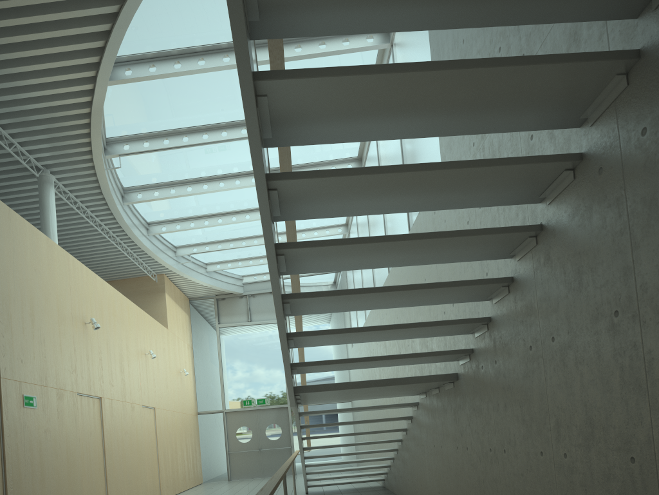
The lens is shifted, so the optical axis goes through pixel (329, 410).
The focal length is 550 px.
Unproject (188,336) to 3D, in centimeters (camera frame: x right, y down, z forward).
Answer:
(-418, -222, 1626)

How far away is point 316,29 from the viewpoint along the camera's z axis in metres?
2.05

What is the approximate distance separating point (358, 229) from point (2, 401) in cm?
806

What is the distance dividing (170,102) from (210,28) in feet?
5.00

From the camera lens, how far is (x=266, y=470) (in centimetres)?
1670

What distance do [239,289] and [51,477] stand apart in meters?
10.8

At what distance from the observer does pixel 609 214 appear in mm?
2433

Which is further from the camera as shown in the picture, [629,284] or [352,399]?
[352,399]

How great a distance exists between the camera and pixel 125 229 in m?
10.5

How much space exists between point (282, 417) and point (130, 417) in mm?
6921

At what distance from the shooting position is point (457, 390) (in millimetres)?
5093

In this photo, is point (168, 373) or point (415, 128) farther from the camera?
point (168, 373)

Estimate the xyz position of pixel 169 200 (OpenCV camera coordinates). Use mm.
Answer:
(-3144, -4135, 10749)

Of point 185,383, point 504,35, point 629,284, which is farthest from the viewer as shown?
point 185,383

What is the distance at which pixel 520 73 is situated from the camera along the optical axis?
2166 mm

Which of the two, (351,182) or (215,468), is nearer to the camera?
(351,182)

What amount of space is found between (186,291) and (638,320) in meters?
15.0

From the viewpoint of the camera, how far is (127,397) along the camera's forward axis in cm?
1013

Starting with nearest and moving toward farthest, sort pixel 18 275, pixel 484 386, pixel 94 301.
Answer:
pixel 484 386 < pixel 18 275 < pixel 94 301

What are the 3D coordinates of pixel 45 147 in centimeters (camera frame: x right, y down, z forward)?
(-382, -354, 734)

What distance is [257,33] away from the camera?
6.70ft

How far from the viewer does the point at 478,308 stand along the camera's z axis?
169 inches

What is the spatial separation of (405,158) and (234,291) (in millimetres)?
10553
